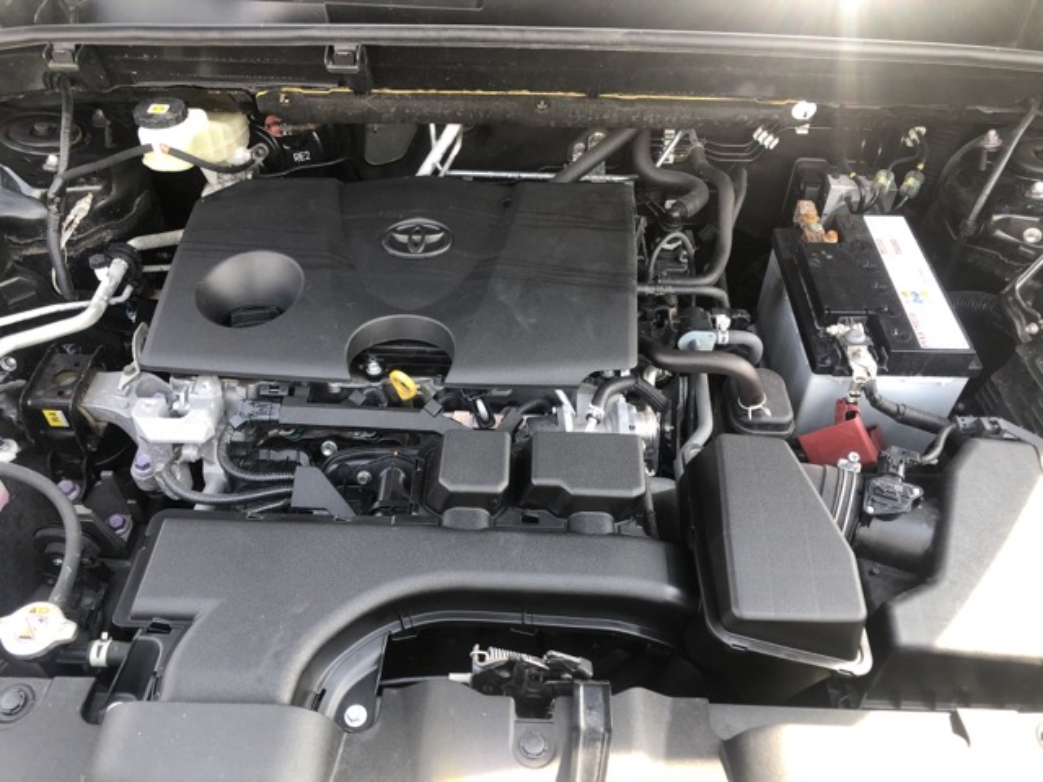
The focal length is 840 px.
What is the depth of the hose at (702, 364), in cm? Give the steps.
Opposite edges: (639, 338), (765, 398)
Physical size ≈ 15.3 cm
Apparent size = √((765 - 639)² + (398 - 338)²) = 140 px
Distance = focal length · physical size / apparent size = 840 · 15.3 / 140 = 91.8 cm
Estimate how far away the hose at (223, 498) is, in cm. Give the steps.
Opposite edges: (155, 477), (291, 494)
Physical size ≈ 14.5 cm
Apparent size = √((291 - 155)² + (494 - 477)²) = 137 px
Distance = focal length · physical size / apparent size = 840 · 14.5 / 137 = 88.9 cm
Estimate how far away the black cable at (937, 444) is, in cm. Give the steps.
Opposite edges: (956, 422), (924, 465)
Physical size ≈ 5.5 cm
Apparent size = √((956 - 924)² + (465 - 422)²) = 54 px
Distance = focal length · physical size / apparent size = 840 · 5.5 / 54 = 85.6 cm
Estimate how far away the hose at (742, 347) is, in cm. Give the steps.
Opposite edges: (727, 331), (763, 354)
Physical size ≈ 4.9 cm
Apparent size = √((763 - 727)² + (354 - 331)²) = 43 px
Distance = focal length · physical size / apparent size = 840 · 4.9 / 43 = 95.7 cm
